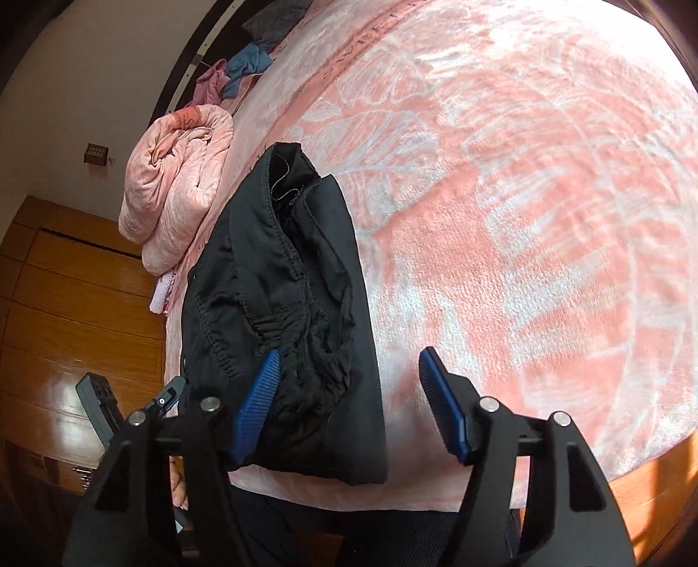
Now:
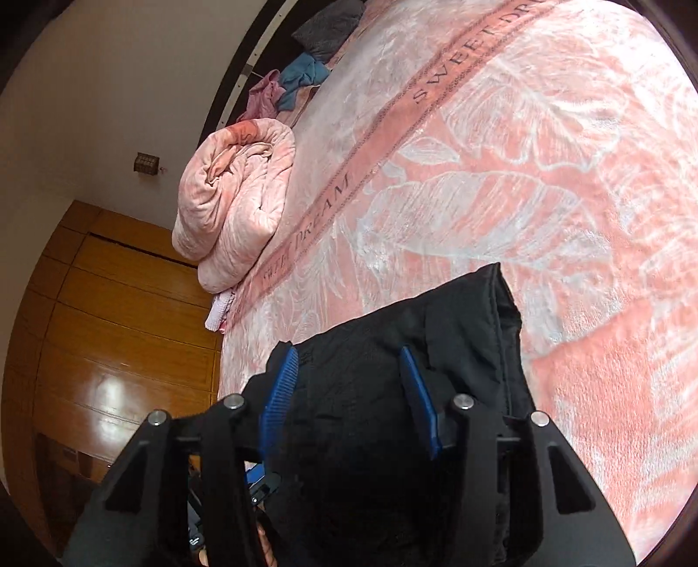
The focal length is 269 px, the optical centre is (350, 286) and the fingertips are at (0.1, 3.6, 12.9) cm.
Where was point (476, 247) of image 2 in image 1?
[339, 167]
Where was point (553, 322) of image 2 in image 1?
[388, 200]
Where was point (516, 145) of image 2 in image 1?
[380, 92]
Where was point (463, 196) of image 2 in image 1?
[336, 136]
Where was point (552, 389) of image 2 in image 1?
[391, 251]
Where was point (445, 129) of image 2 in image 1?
[336, 93]
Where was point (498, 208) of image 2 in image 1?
[357, 137]
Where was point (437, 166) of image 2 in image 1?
[325, 121]
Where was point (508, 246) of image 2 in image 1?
[359, 159]
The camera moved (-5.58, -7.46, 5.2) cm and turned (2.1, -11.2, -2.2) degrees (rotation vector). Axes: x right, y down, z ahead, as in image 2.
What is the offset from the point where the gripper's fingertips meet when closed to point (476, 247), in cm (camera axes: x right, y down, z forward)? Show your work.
Match in image 1: (339, 167)
Lens distortion: too large to triangulate
Depth ≈ 18.9 cm
Right of the camera ≈ 9.7 cm
Down from the camera ≈ -3.0 cm
From the fingertips = (right, down, depth) - fingertips = (9.7, -3.0, 18.9) - (0.1, 3.6, 12.9) = (9.6, -6.6, 6.0) cm
Between the fingers? no
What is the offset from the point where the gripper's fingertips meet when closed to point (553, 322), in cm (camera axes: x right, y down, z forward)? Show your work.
Match in image 1: (388, 200)
Lens distortion: too large to triangulate
Depth ≈ 12.5 cm
Right of the camera ≈ 12.1 cm
Down from the camera ≈ 2.2 cm
From the fingertips = (right, down, depth) - fingertips = (12.1, 2.2, 12.5) - (0.1, 3.6, 12.9) = (12.0, -1.4, -0.4) cm
Between the fingers? no
